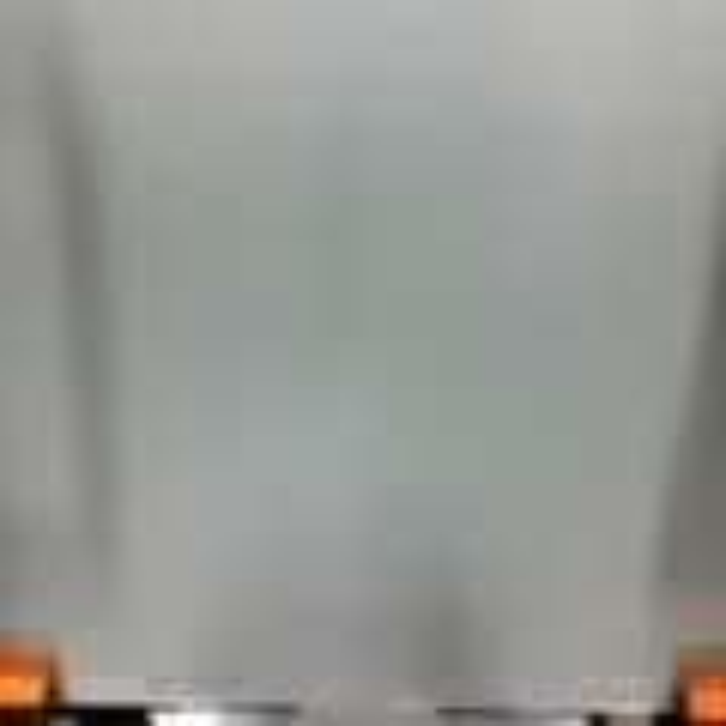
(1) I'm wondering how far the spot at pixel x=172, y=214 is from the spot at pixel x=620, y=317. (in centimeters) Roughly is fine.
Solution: 16cm.
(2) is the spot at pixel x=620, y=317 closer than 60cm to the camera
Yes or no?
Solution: Yes.
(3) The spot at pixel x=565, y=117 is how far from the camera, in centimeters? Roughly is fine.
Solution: 30cm.
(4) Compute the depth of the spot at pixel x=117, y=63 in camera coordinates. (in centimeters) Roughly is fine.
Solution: 29cm.
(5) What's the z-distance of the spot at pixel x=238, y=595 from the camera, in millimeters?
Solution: 373mm.
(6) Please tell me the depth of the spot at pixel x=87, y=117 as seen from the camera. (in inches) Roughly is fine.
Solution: 12in.
